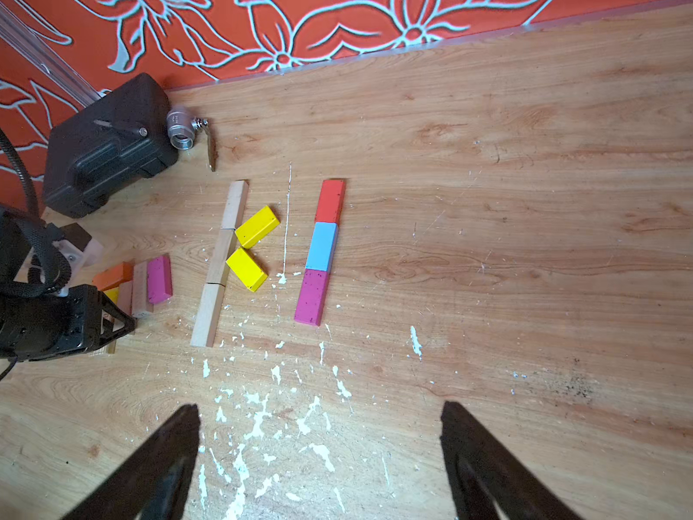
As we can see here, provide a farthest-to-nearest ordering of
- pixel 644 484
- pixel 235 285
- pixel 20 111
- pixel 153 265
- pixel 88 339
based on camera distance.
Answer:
1. pixel 20 111
2. pixel 153 265
3. pixel 235 285
4. pixel 88 339
5. pixel 644 484

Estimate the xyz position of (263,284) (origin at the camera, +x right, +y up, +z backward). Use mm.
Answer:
(-113, -30, -381)

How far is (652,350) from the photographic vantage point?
28.0cm

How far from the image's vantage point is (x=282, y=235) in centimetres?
40.0

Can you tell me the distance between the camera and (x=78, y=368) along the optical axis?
395mm

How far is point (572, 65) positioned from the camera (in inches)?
15.61

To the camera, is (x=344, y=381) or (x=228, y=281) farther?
(x=228, y=281)

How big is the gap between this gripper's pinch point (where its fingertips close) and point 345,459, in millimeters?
241

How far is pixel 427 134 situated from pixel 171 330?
1.421 feet

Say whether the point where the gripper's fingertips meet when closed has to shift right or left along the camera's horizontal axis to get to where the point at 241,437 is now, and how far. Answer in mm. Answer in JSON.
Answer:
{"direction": "left", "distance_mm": 111}

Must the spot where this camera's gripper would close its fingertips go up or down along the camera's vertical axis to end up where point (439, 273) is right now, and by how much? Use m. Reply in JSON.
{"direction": "up", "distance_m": 0.035}

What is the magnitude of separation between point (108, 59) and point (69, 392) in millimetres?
605

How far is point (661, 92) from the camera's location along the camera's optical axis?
360 millimetres

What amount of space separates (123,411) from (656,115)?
0.715 meters

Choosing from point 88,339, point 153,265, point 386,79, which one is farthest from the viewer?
point 386,79

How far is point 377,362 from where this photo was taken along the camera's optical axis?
1.049ft

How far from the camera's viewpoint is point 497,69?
42.0 cm

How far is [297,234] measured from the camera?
39.5 cm

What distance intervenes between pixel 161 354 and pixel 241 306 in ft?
0.418

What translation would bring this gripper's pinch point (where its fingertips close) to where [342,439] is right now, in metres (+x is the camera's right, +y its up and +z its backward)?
(0.002, -0.122, -0.205)

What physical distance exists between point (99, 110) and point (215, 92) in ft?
0.690

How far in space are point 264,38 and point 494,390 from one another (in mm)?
603

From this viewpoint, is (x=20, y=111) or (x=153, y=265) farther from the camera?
(x=20, y=111)

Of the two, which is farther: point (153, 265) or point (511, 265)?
point (153, 265)

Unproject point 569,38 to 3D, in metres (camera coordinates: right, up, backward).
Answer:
(0.296, 0.277, -0.412)

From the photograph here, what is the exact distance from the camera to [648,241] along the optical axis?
31.0 centimetres

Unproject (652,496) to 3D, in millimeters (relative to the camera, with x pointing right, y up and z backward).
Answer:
(232, -169, -250)
